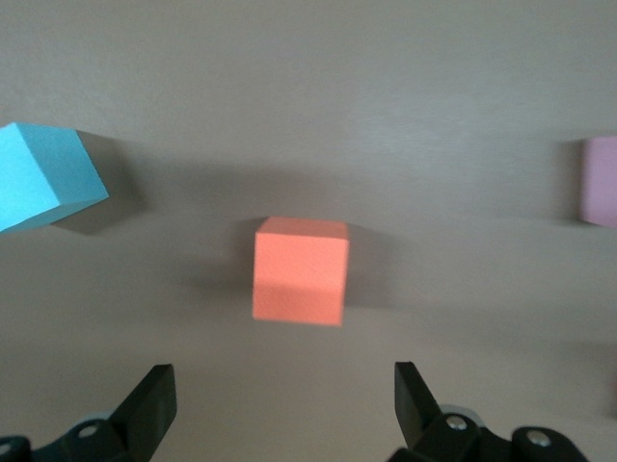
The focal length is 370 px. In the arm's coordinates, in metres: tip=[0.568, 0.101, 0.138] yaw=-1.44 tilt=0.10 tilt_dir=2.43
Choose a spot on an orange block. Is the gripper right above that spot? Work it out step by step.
Orange block: at (300, 270)
Spot straight below the gripper: (300, 307)
Offset right in the picture ≈ 0.000 m
Offset up in the picture ≈ 0.024 m
Picture right, in the arm's axes = (cos(yaw), sin(yaw)) = (cos(-1.44), sin(-1.44)) = (0.130, -0.991)
Picture up, in the arm's axes = (-sin(yaw), cos(yaw)) = (0.991, 0.130)
Move = offset right × picture right + offset up × picture up = 0.000 × (0.130, -0.991) + 0.024 × (0.991, 0.130) = (0.024, 0.003) m
Target = tip + move = (0.568, 0.101) + (0.024, 0.003) = (0.592, 0.104) m
Distance to move = √(0.024² + 0.003²) = 0.024 m
Lined up (within 0.02 m)? 0.024 ≥ 0.02, so no
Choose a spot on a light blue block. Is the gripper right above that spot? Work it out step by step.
Light blue block: at (43, 173)
Spot straight below the gripper: (300, 307)
Offset right in the picture ≈ -0.171 m
Offset up in the picture ≈ 0.084 m
Picture right, in the arm's axes = (cos(yaw), sin(yaw)) = (cos(-1.44), sin(-1.44)) = (0.130, -0.991)
Picture up, in the arm's axes = (-sin(yaw), cos(yaw)) = (0.991, 0.130)
Move = offset right × picture right + offset up × picture up = -0.171 × (0.130, -0.991) + 0.084 × (0.991, 0.130) = (0.061, 0.180) m
Target = tip + move = (0.568, 0.101) + (0.061, 0.180) = (0.629, 0.281) m
Distance to move = √(0.061² + 0.180²) = 0.190 m
Lined up (within 0.02 m)? 0.190 ≥ 0.02, so no
